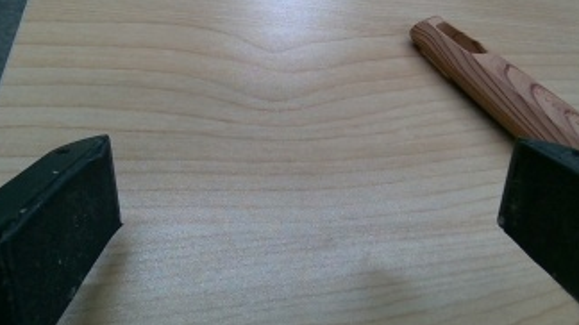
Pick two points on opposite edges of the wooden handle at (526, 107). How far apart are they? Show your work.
Real size ≈ 2.0 cm
Edge pixels: (509, 132), (541, 87)
Apparent size = √((541 - 509)² + (132 - 87)²) = 55 px
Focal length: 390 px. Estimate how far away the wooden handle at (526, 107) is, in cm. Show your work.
Distance = focal length · real size / apparent size = 390 · 2.0 / 55 = 14.2 cm
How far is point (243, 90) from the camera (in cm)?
13.9
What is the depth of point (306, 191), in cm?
12.2
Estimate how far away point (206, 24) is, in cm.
15.4
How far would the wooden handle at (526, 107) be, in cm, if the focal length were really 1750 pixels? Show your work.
Distance = focal length · real size / apparent size = 1750 · 2.0 / 55 = 63.6 cm
